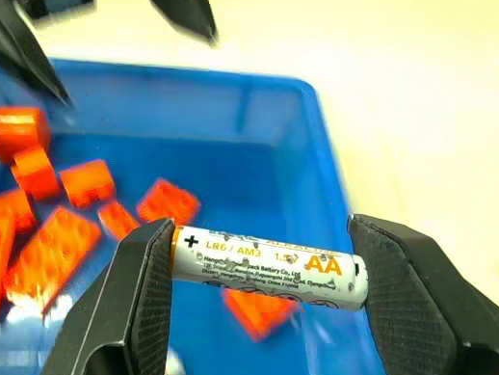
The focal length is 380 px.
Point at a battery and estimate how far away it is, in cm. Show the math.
Position in the image: (310, 276)
Edges: (265, 294), (274, 241)
Apparent size = sqrt((274 - 265)^2 + (294 - 241)^2) = 54 px
Real size: about 1.3 cm
Depth = focal length * real size / apparent size = 380 * 1.3 / 54 = 9.1 cm
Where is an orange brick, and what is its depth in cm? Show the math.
Position in the image: (60, 247)
Edges: (16, 304), (81, 217)
Apparent size = sqrt((81 - 16)^2 + (304 - 217)^2) = 109 px
Real size: about 6.4 cm
Depth = focal length * real size / apparent size = 380 * 6.4 / 109 = 22.3 cm
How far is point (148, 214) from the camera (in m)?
0.258
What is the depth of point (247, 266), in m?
0.092
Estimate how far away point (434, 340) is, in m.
0.061
